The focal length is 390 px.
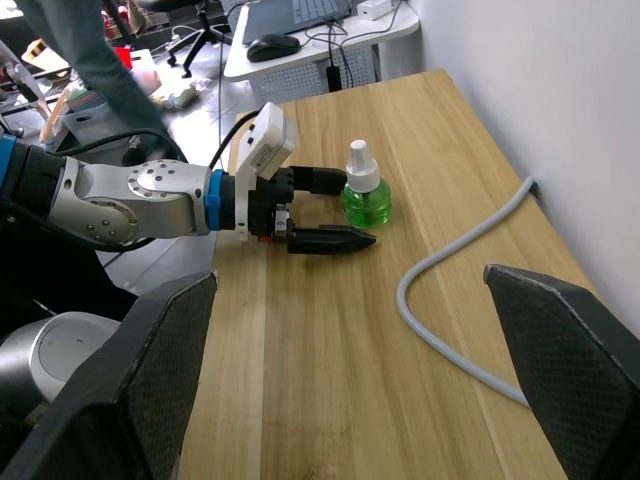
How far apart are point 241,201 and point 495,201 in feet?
0.75

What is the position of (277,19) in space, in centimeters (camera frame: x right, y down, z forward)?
(-9.2, -50.6, 87.6)

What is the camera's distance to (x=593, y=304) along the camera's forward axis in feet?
0.23

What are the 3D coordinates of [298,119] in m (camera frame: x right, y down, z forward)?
(-0.026, -0.162, 0.517)

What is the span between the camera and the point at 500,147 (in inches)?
17.80

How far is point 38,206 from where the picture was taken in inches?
11.61

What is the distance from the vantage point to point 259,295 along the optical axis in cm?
33.3

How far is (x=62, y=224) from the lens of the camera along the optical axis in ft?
1.02

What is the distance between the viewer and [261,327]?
0.31m

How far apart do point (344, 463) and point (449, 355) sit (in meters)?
0.10

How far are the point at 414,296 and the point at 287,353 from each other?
0.11 metres

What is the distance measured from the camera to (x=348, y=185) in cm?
34.0

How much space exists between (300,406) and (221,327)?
9.6 centimetres

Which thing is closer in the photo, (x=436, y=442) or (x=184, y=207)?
(x=436, y=442)

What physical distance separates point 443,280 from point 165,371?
27.0 centimetres

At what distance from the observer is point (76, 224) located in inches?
12.33

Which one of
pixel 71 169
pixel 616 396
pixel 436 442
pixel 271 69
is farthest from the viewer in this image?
pixel 271 69

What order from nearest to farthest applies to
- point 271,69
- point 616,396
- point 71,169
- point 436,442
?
point 616,396, point 436,442, point 71,169, point 271,69

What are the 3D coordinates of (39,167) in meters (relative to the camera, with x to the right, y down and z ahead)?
(-0.212, -0.057, 0.294)

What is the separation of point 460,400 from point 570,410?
19.5 cm

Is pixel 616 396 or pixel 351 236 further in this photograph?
pixel 351 236

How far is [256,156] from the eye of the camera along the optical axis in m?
0.30

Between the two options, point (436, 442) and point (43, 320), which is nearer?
point (436, 442)
